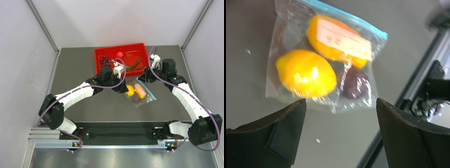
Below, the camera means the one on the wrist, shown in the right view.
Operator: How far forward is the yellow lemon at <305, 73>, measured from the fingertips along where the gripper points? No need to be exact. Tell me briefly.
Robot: Still 4 cm.
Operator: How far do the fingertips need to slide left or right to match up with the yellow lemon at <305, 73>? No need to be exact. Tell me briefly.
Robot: Close to 5 cm to the left.
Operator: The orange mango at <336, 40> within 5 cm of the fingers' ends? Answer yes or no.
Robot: No.
